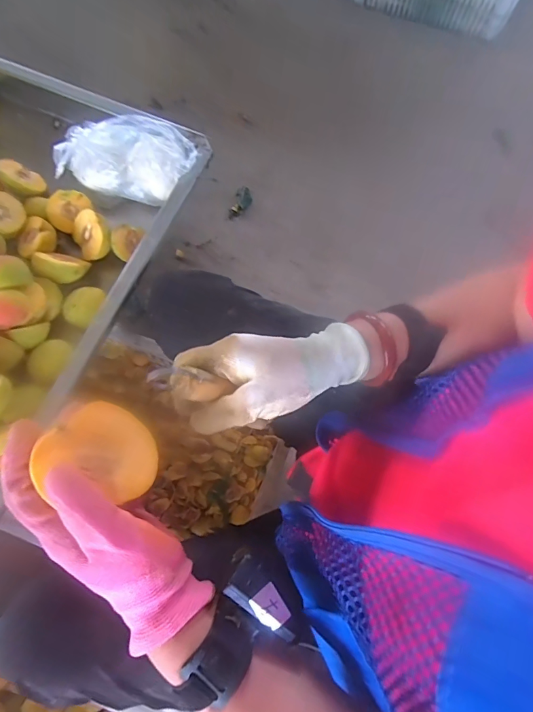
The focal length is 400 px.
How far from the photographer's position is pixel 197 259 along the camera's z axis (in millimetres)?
1039

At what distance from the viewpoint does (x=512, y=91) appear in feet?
4.813

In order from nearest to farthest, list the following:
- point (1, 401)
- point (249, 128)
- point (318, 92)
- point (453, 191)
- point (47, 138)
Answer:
point (1, 401)
point (47, 138)
point (249, 128)
point (318, 92)
point (453, 191)

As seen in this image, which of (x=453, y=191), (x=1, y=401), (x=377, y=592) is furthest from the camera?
(x=453, y=191)

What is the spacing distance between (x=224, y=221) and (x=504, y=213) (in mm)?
1353

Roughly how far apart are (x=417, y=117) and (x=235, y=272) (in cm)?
107.5

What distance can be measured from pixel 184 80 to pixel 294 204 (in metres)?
0.679

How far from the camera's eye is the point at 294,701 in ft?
0.897

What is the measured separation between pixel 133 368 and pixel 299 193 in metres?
0.659

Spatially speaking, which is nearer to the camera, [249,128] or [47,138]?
[47,138]

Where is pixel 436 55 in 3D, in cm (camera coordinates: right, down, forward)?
(58.7, -103.7, 141.2)

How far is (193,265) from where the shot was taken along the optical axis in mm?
1037

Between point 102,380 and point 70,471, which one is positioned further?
point 102,380

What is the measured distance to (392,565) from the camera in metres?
0.239

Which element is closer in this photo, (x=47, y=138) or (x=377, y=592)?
(x=377, y=592)

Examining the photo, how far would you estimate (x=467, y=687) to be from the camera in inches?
6.69

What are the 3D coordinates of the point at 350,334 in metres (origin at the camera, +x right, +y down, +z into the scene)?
(0.067, -0.017, 0.322)

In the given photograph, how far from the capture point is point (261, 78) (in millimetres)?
1444

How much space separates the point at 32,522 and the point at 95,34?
5.017 ft

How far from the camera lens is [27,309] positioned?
0.494 metres

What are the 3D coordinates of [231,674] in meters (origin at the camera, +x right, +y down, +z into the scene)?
(-0.023, 0.206, 0.255)

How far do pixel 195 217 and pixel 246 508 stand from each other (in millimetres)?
744

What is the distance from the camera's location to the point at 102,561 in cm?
23.9
